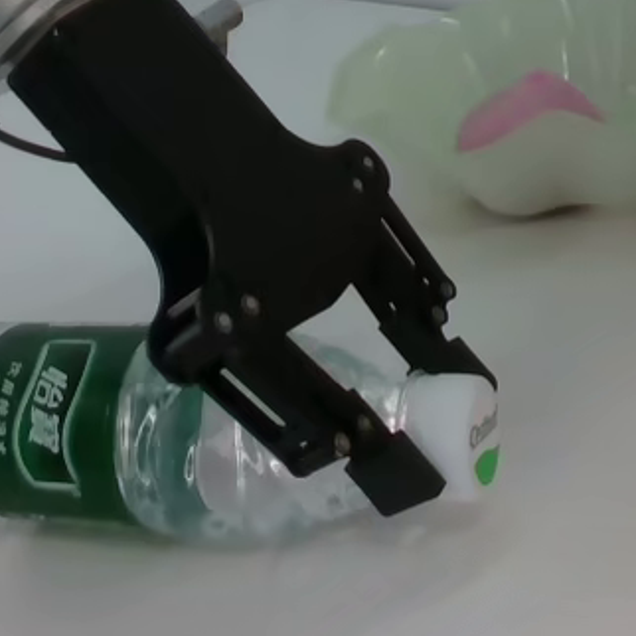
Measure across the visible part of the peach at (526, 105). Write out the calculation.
Physical size ≈ 5.0 cm
Endpoints: (463, 121), (582, 91)
Apparent size = sqrt((582 - 463)^2 + (121 - 91)^2) = 123 px
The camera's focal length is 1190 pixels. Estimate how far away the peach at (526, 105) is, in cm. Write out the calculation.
Distance from the camera = focal length * physical size / apparent size = 1190 * 5.0 / 123 = 48.4 cm
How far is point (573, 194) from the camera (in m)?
0.476
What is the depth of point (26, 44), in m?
0.260
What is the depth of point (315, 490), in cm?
31.7
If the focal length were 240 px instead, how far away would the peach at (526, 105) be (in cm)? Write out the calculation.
Distance from the camera = focal length * physical size / apparent size = 240 * 5.0 / 123 = 9.8 cm
